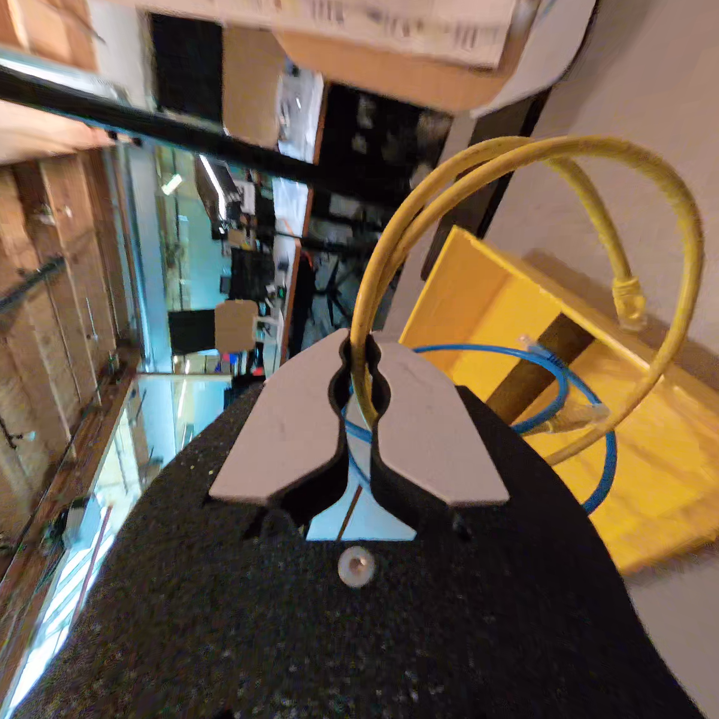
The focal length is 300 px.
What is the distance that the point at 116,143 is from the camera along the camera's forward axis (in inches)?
189.55

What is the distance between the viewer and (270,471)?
0.223 feet

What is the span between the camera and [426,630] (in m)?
0.042

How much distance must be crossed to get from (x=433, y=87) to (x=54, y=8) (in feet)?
21.914

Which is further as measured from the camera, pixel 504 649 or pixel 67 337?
pixel 67 337

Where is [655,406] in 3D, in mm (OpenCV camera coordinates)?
(240, 38, 245)

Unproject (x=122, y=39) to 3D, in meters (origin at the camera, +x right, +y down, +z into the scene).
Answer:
(-3.743, -5.042, 4.759)

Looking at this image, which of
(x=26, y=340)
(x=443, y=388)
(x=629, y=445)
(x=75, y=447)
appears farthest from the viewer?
(x=75, y=447)

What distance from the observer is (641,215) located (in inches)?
10.19

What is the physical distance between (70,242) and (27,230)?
0.756 meters

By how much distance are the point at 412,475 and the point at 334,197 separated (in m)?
3.483

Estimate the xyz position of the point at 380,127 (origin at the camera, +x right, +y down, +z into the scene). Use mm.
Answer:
(129, -1437, 1871)

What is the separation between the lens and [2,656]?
3.089 meters

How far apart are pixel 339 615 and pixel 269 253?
275.4 centimetres

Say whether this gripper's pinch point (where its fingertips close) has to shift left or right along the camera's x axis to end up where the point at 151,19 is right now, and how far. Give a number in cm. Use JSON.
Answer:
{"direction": "left", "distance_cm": 64.4}

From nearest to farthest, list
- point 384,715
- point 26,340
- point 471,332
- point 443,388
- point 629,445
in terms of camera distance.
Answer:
point 384,715
point 443,388
point 629,445
point 471,332
point 26,340

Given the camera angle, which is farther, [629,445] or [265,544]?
[629,445]

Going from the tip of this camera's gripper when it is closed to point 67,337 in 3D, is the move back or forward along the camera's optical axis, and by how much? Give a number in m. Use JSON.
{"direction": "forward", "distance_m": 4.805}

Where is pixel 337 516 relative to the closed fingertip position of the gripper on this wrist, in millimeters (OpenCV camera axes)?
(-58, 440, 679)

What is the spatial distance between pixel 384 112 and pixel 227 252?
3.816 meters

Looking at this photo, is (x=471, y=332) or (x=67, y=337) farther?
(x=67, y=337)

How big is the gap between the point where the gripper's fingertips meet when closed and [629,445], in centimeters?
27.3

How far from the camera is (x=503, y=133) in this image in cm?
39.3

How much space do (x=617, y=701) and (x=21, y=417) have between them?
235.27 inches

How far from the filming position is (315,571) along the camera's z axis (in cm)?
4.8

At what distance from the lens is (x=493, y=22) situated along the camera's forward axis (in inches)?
10.13

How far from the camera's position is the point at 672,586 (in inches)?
9.17
